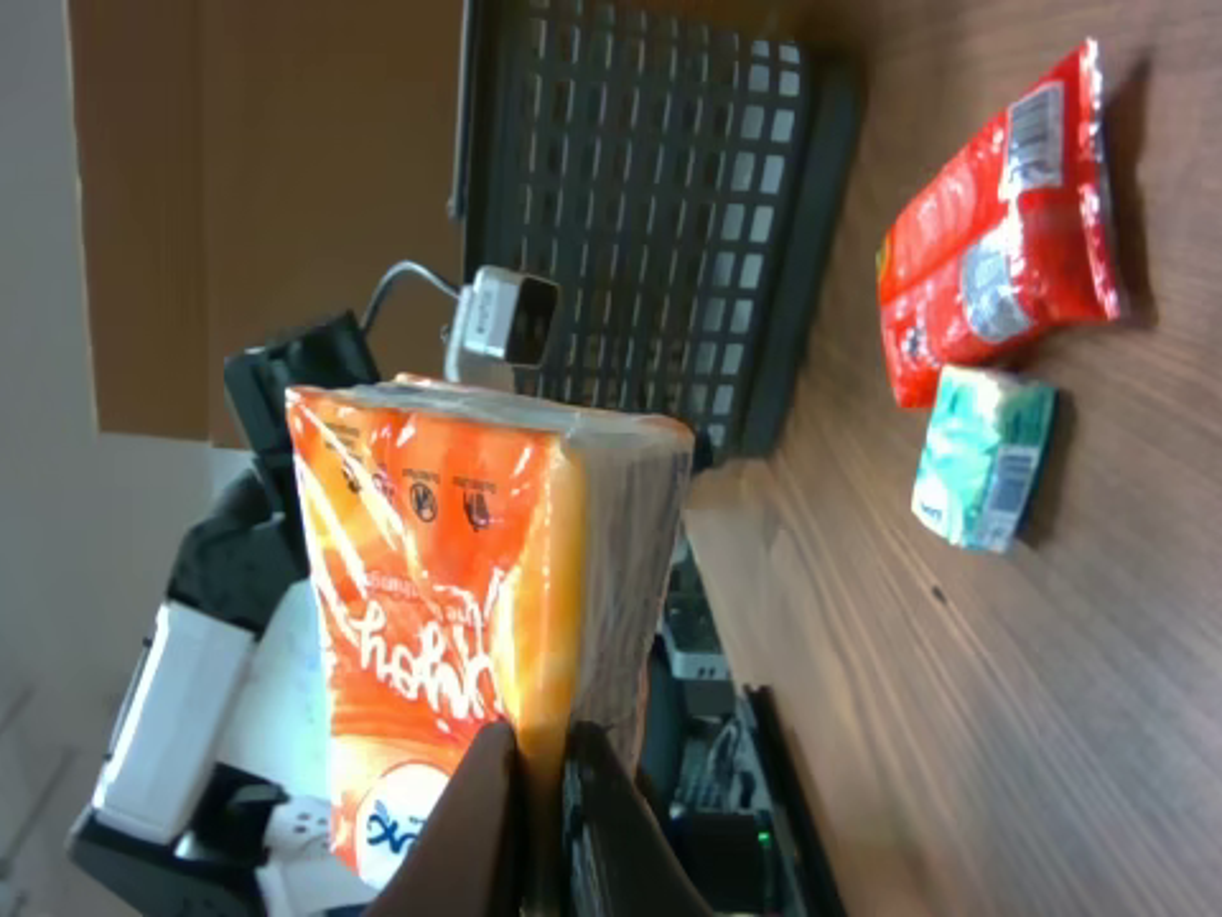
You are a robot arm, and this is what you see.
(1) After flipping this image so top swaps with bottom, is the packet at (999, 250) on the right or left?
Solution: right
(2) If this image were projected onto a thin translucent screen, which side of the orange tissue pack at (490, 497) would the packet at (999, 250) seem to be on, left or right, to someone standing behind the screen?
Solution: left
(3) Which way, rightward or leftward in the camera's view, must the orange tissue pack at (490, 497) be slid to knock into the green tissue pack at (994, 408)?
Solution: rightward
(4) Is the claim 'the green tissue pack at (994, 408) is not on the right side of the photo' correct?
Solution: no
